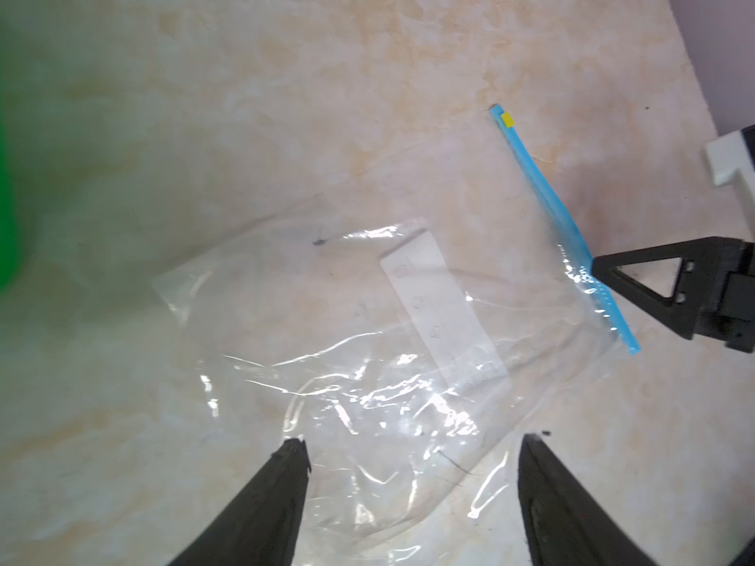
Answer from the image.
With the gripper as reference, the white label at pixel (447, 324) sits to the right.
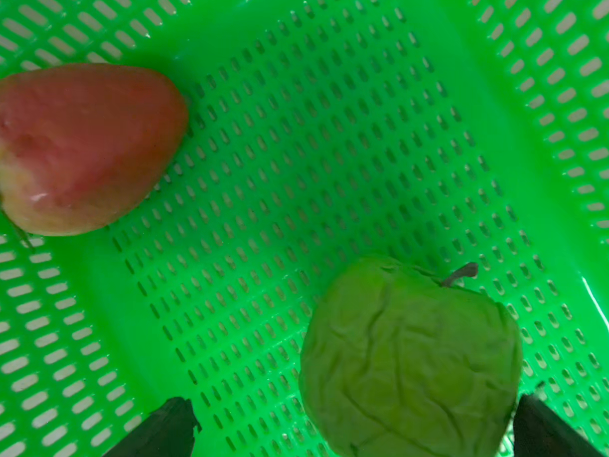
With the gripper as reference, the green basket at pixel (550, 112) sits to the right.
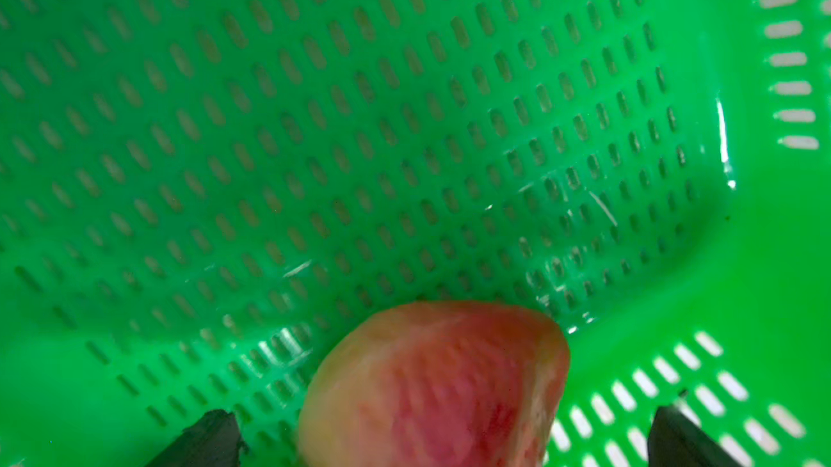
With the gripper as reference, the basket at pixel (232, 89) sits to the left.
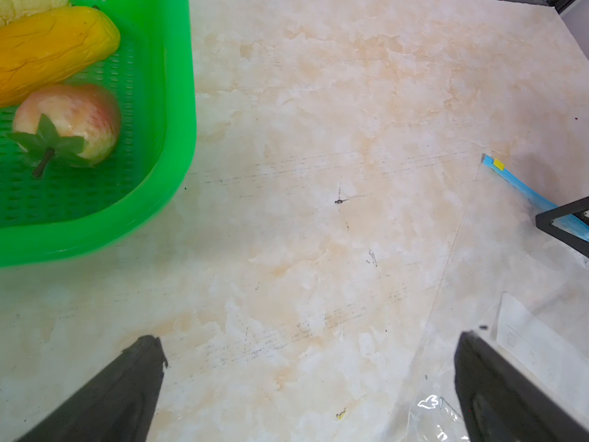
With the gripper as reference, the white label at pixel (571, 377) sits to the right.
